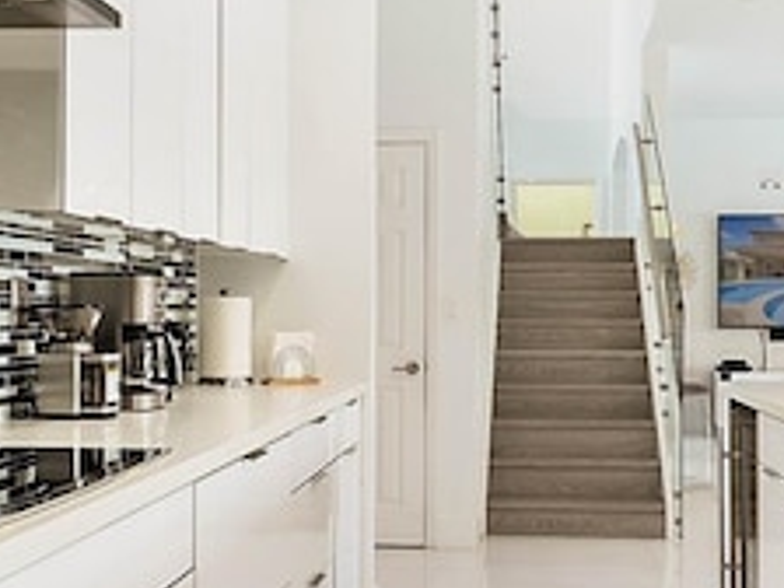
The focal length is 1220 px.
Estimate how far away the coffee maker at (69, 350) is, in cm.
294.9
